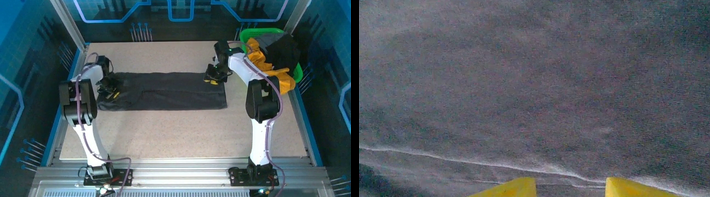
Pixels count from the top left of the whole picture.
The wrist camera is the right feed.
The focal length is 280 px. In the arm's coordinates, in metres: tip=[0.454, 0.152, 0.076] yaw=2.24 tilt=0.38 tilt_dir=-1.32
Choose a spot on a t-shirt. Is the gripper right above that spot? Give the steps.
T-shirt: at (565, 54)
Spot straight below the gripper: (609, 118)
Gap right in the picture ≈ -0.024 m
Gap up in the picture ≈ 0.033 m
Picture right, in the arm's axes = (cos(yaw), sin(yaw)) = (cos(2.24), sin(2.24)) = (-0.620, 0.784)
Picture up, in the arm's axes = (-sin(yaw), cos(yaw)) = (-0.784, -0.620)
Move = gap right × picture right + gap up × picture up = -0.024 × (-0.620, 0.784) + 0.033 × (-0.784, -0.620) = (-0.011, -0.039) m
New position = tip + move = (0.454, 0.152) + (-0.011, -0.039) = (0.443, 0.113) m
Distance to move = √((-0.011)² + (-0.039)²) = 0.041 m
Lined up (within 0.02 m)? 0.041 ≥ 0.02, so no
